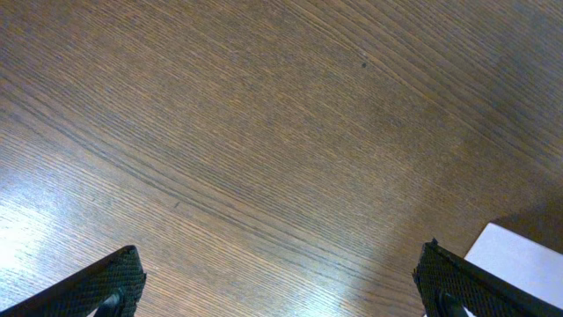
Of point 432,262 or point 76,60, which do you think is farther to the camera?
point 76,60

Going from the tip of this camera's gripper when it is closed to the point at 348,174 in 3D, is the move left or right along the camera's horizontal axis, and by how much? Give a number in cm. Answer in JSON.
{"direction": "right", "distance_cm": 5.4}

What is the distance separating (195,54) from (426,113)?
184 millimetres

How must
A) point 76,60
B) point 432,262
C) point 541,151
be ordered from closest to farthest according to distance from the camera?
point 432,262
point 76,60
point 541,151

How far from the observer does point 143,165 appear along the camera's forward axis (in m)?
0.215

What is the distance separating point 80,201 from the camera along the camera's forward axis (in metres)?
0.215

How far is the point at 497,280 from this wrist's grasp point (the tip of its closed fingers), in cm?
5.9

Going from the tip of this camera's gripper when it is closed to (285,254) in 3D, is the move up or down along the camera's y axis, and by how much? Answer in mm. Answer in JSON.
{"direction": "down", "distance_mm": 44}

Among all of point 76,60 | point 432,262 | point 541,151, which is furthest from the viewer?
point 541,151

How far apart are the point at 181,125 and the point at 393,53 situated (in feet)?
0.561

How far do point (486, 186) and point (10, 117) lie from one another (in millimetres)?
374

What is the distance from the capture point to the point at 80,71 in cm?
20.3

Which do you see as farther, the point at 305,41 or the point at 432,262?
the point at 305,41

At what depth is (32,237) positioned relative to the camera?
216mm

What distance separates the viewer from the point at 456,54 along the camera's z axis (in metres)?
0.224

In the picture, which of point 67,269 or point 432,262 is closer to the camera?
point 432,262

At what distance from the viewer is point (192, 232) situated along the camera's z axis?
0.225 meters

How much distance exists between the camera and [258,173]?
8.79 inches

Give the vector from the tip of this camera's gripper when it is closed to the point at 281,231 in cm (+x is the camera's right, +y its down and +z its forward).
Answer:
(-0.1, 2.4, 13.6)

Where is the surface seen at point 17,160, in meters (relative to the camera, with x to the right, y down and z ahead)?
(-0.195, 0.001, 0.207)

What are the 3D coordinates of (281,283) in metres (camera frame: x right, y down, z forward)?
(-0.002, 0.104, 0.238)

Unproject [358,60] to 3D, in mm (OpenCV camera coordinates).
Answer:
(58, -76, 218)

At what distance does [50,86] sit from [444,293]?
261 mm

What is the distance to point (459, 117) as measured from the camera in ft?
0.757

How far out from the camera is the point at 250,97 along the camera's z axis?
0.215 m

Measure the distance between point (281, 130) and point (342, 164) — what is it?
56 mm

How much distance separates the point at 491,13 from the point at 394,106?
10.5 centimetres
